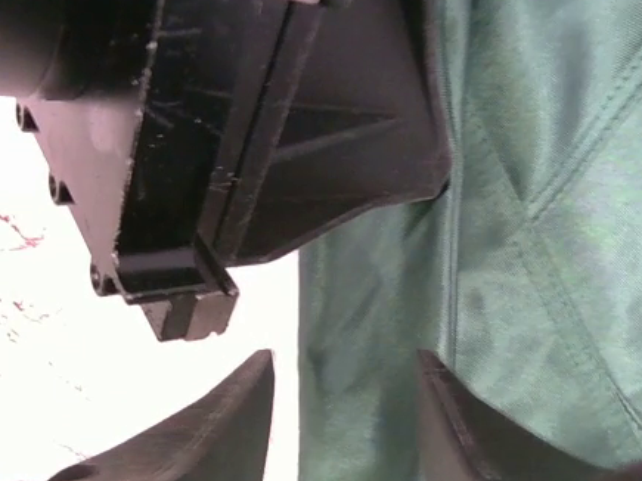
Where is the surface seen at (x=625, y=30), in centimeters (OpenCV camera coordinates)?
(8.2, -5.7, 15.3)

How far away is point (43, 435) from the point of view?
0.663 feet

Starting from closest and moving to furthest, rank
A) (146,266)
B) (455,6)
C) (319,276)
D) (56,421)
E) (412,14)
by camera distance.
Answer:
(146,266)
(412,14)
(455,6)
(319,276)
(56,421)

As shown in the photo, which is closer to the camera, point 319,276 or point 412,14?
point 412,14

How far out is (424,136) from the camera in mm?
133

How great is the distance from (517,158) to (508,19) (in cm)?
3.7

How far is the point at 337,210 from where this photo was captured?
4.87 inches

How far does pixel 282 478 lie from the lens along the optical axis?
0.641 ft

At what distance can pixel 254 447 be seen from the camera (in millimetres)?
113

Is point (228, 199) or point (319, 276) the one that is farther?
point (319, 276)

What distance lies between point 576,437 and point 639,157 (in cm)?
9.1

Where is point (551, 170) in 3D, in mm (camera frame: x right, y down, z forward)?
(66, -20, 163)

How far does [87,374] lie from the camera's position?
0.639 ft

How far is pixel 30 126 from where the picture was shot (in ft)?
0.326

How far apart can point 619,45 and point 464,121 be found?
4.6cm

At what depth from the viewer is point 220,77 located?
6.3 cm

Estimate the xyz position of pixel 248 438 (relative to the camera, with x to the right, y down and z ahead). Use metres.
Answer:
(-0.014, 0.038, 0.108)

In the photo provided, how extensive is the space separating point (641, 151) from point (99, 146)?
14.7 cm

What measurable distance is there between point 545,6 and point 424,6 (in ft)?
0.228

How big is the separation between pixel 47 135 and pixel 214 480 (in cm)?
5.6

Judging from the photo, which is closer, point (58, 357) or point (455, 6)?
point (455, 6)

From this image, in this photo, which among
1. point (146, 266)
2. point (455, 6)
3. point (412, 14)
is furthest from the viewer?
point (455, 6)

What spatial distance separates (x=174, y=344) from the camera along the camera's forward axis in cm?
18.9
